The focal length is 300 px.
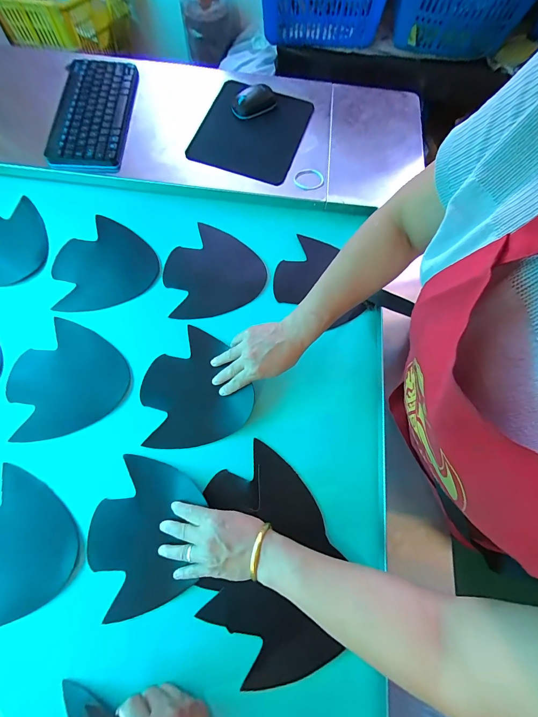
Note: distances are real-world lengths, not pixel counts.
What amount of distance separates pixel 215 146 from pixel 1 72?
1.732 feet

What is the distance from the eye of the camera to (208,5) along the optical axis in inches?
43.46

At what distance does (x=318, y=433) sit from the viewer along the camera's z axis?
488 millimetres

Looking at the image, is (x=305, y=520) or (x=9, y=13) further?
(x=9, y=13)

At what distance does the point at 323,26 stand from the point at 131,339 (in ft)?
3.612

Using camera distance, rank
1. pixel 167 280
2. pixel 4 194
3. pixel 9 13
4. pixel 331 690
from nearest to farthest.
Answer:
1. pixel 331 690
2. pixel 167 280
3. pixel 4 194
4. pixel 9 13

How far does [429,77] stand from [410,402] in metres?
1.245

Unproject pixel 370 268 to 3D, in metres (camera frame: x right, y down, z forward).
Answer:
(0.129, -0.115, 0.386)

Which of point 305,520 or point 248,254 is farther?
point 248,254

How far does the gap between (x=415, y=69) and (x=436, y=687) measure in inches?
57.96

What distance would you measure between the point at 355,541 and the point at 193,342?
39.2 centimetres

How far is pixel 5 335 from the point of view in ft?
1.696

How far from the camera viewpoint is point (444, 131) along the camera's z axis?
1.087 metres

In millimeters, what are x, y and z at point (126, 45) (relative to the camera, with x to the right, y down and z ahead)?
(-667, -1469, 1416)

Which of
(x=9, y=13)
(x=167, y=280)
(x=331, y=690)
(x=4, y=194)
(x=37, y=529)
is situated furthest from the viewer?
(x=9, y=13)

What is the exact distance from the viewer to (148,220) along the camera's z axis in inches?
26.26

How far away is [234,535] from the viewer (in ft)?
1.214

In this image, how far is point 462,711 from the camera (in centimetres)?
21.3

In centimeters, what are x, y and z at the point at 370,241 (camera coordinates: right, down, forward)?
(12.3, -14.2, 36.7)

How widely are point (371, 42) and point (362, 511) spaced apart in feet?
4.418

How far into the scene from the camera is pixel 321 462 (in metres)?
0.475

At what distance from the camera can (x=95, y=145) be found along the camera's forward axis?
1.941 feet

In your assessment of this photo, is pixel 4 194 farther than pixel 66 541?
Yes
